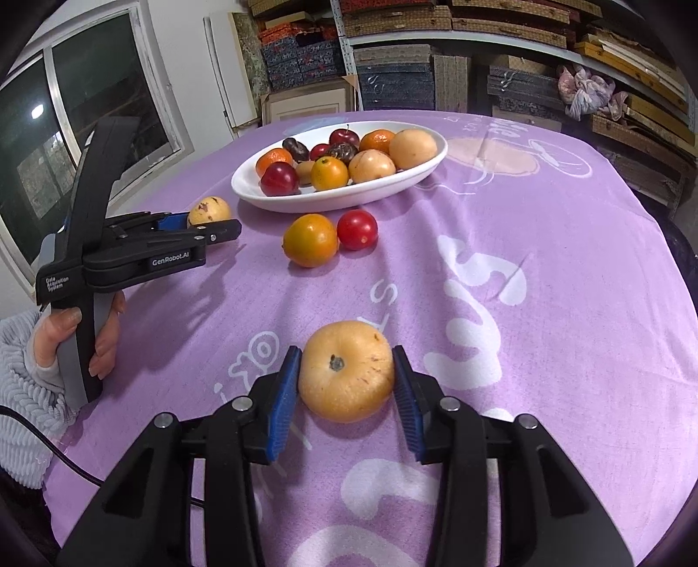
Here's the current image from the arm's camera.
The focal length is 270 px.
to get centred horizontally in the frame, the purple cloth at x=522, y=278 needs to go left.
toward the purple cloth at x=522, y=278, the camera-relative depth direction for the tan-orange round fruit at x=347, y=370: farther
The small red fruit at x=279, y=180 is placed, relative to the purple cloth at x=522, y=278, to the left in this shot.
